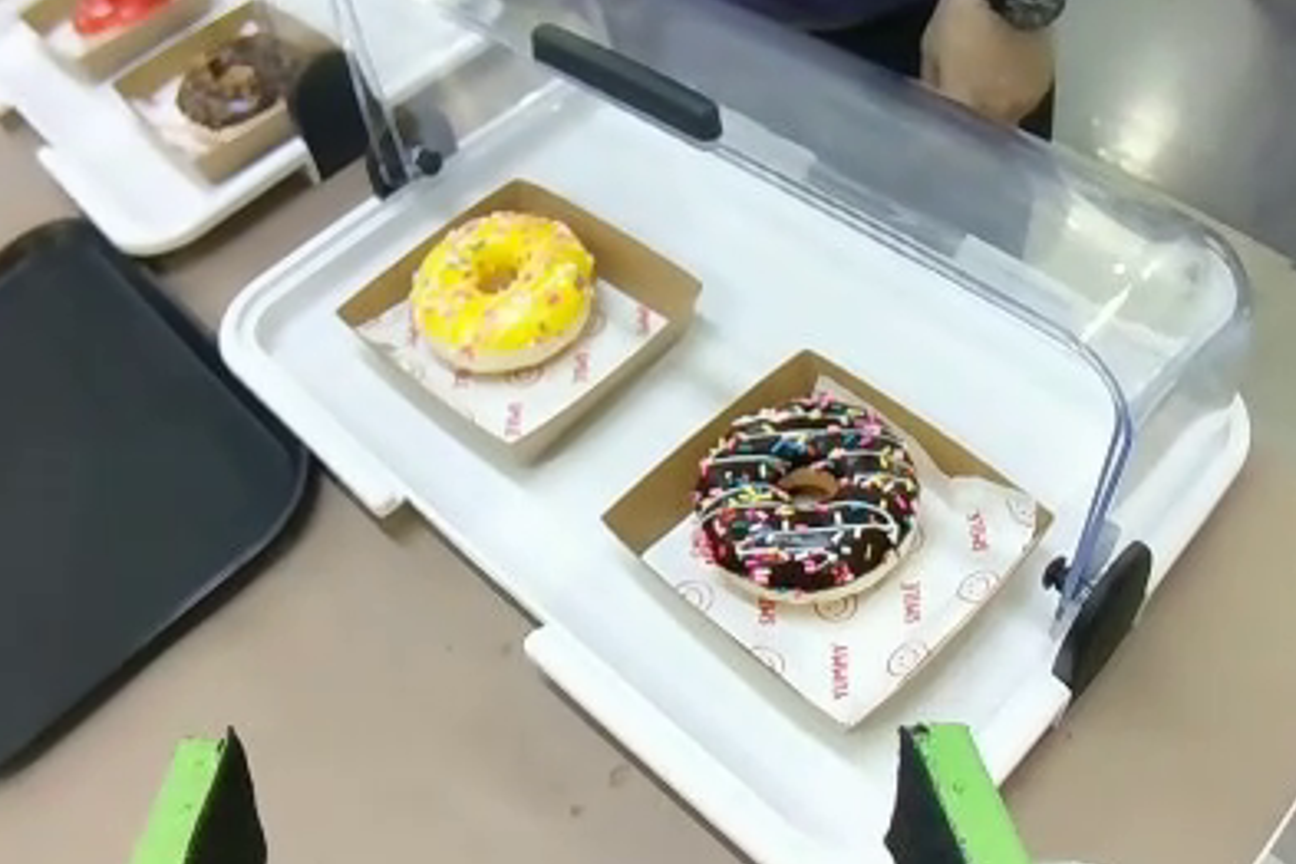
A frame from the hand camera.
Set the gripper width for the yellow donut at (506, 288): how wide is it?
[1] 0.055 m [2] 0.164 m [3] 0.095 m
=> 3
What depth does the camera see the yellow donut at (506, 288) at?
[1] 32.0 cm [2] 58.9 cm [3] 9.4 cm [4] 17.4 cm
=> 2
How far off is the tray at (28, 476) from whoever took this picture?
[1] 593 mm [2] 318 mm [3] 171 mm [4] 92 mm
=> 1
